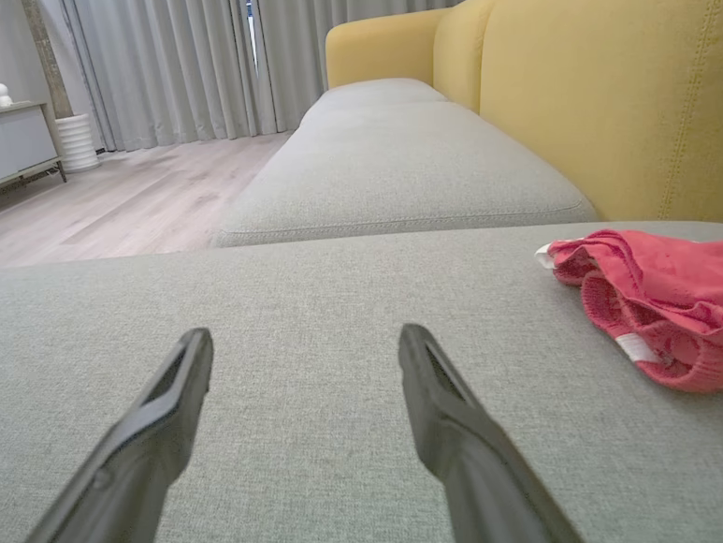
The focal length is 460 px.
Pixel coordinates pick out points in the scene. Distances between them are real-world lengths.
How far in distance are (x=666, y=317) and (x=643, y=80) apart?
0.476 metres

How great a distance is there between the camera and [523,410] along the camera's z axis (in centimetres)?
23.8

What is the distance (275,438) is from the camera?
0.732 feet

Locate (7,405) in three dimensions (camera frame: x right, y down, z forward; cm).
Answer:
(-21.7, 8.2, 25.1)

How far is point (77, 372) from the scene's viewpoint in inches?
10.89

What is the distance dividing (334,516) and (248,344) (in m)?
0.134

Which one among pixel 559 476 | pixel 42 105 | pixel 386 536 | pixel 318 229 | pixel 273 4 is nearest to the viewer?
pixel 386 536

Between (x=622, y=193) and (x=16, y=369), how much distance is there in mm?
706

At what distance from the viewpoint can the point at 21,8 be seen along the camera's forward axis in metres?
2.860

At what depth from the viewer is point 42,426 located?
0.772 feet

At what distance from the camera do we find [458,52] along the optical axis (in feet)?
5.916

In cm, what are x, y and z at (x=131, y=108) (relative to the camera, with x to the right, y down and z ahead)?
(-184.6, -132.0, 357.6)

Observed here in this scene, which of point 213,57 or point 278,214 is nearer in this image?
point 278,214

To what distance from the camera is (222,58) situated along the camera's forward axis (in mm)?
3447

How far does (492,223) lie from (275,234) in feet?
0.966

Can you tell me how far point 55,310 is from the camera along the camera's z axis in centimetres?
35.7

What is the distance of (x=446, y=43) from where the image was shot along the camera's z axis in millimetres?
2093

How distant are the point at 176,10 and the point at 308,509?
394.3 centimetres

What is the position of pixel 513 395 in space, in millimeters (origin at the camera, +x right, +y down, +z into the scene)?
(78, 65, 247)

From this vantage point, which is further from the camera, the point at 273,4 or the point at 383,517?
the point at 273,4

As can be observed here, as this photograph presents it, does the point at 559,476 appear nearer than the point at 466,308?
Yes

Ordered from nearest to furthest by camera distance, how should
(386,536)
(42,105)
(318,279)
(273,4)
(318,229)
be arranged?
(386,536)
(318,279)
(318,229)
(42,105)
(273,4)

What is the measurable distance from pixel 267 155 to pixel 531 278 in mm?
2679
